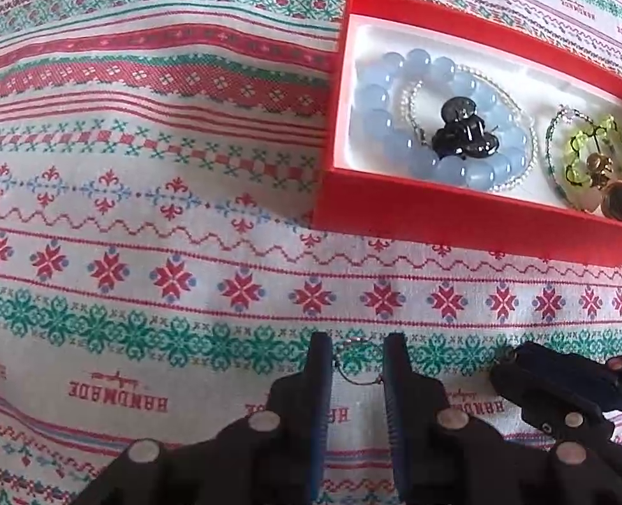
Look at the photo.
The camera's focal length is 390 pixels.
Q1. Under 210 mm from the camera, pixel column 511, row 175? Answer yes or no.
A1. yes

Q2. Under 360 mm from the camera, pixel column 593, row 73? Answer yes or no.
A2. yes

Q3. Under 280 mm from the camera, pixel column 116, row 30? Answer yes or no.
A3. yes

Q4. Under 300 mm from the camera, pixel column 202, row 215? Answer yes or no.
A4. yes

